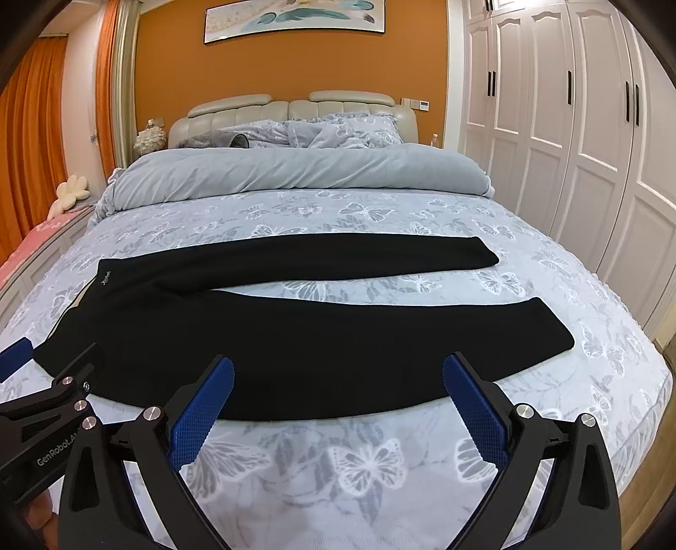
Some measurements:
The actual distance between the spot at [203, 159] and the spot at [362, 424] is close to 1117 millimeters.
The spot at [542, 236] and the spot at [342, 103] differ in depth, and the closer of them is the spot at [542, 236].
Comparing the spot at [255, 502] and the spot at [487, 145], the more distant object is the spot at [487, 145].
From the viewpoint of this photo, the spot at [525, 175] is 1277 millimeters away.
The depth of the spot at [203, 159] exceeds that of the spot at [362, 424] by 672 millimeters.
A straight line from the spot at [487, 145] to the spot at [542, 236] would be 1428 millimeters long.
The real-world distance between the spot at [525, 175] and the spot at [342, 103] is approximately 1340 millimeters.
